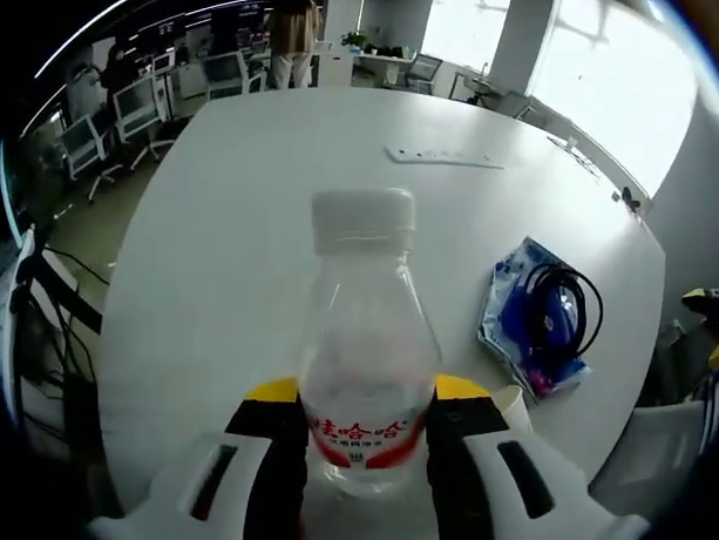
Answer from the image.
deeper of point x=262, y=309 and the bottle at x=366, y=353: point x=262, y=309
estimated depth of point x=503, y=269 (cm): 26.2
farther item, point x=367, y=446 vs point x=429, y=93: point x=429, y=93
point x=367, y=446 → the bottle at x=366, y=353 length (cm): 3.8
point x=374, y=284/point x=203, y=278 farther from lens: point x=203, y=278
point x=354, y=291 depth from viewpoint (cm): 6.7
